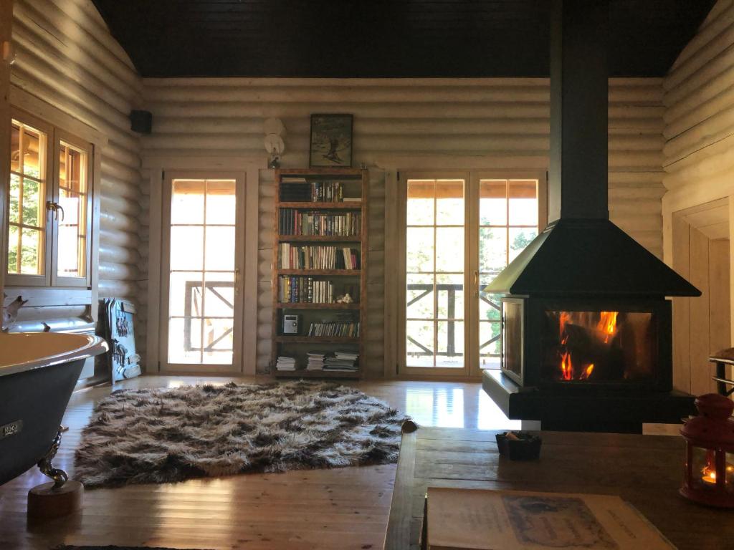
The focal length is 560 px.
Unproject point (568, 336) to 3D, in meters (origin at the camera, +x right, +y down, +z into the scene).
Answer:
(1.12, 0.35, 3.10)

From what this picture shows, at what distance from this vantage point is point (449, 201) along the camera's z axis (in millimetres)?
6062

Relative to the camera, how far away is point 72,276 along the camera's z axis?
487 centimetres

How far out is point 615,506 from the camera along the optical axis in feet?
4.06

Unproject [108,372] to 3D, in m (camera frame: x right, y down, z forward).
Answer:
(-2.52, 0.95, 5.42)

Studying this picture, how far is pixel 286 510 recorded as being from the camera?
236 centimetres

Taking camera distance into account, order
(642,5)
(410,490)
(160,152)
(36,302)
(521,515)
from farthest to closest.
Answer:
(160,152) > (642,5) > (36,302) > (410,490) > (521,515)

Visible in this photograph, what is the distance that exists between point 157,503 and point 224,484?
339 mm

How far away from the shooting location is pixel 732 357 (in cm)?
331

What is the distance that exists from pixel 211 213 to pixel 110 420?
2.95 meters

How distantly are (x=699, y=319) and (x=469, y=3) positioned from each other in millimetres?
3741

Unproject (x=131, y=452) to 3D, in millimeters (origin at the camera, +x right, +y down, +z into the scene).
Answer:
(-1268, 959, 2994)

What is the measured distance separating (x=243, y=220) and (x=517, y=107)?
10.6 ft

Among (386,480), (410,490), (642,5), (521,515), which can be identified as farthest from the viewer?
(642,5)

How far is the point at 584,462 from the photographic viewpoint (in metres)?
1.69

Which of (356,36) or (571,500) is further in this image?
(356,36)

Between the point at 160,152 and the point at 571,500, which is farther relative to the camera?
the point at 160,152

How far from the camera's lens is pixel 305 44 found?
229 inches

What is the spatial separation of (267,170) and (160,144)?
48.7 inches

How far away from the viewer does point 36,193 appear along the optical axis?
440 cm

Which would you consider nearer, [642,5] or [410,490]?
[410,490]

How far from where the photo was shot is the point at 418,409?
434 cm

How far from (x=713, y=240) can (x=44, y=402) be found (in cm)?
571
